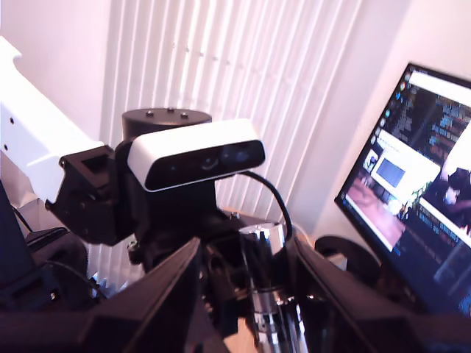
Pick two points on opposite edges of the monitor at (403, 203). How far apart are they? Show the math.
True size ≈ 42.0 cm
Edge pixels: (403, 72), (403, 279)
Apparent size = 279 − 72 = 207 px
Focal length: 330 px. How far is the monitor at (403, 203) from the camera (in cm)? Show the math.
Depth = focal length × true size ÷ apparent size = 330 × 42.0 ÷ 207 = 67.0 cm
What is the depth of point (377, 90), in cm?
78.6
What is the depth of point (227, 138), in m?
0.177
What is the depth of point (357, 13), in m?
0.729
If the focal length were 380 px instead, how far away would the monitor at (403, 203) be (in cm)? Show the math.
Depth = focal length × true size ÷ apparent size = 380 × 42.0 ÷ 207 = 77.1 cm
